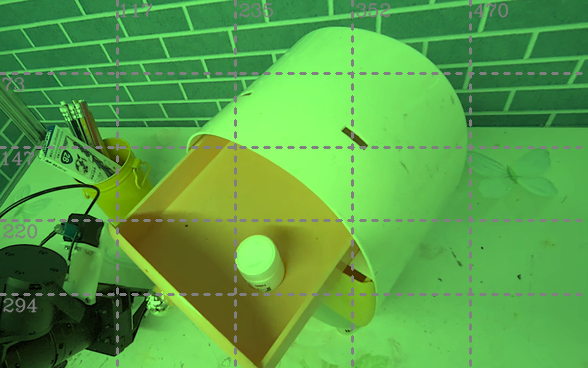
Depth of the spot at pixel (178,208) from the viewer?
34.7 cm
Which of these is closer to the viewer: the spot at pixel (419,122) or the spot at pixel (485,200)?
The spot at pixel (419,122)
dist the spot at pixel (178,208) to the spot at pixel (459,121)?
27.1 cm
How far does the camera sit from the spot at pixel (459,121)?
35.1 cm
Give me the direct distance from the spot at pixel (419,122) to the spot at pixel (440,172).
4.9 cm
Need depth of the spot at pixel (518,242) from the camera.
48.9 cm
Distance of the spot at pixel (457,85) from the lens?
60.0 cm
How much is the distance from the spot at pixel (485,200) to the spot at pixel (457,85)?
17.3 cm
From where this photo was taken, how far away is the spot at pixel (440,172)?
33.9 cm
